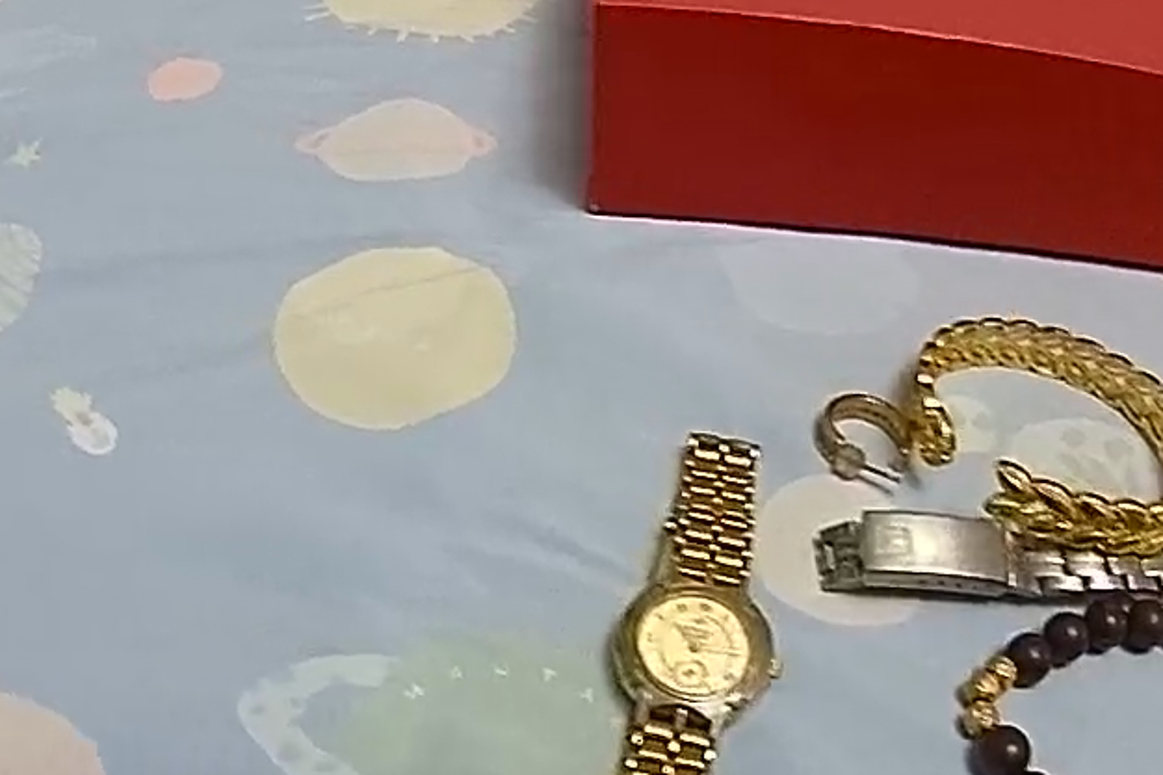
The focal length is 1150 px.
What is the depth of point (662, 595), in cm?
16.5
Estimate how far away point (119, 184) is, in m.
0.245
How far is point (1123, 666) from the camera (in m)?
0.163
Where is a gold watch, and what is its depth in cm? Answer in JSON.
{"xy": [695, 662], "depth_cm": 16.0}
